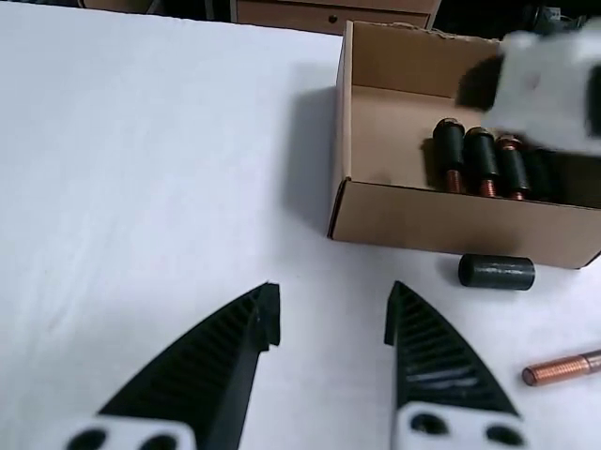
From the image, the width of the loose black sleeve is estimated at 0.018m.
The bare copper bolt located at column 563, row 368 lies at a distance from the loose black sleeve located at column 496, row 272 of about 0.055m.
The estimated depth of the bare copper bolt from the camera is 0.208m.
